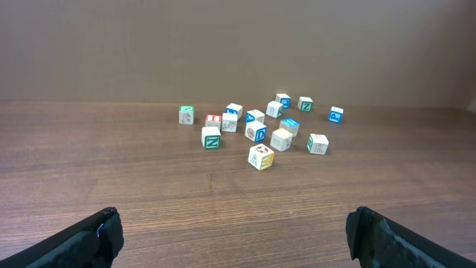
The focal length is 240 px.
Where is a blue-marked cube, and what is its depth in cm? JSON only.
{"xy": [255, 131], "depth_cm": 47.3}
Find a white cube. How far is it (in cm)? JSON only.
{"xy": [317, 142], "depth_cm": 45.7}
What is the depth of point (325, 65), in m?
0.653
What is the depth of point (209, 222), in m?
0.304
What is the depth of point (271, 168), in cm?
41.5
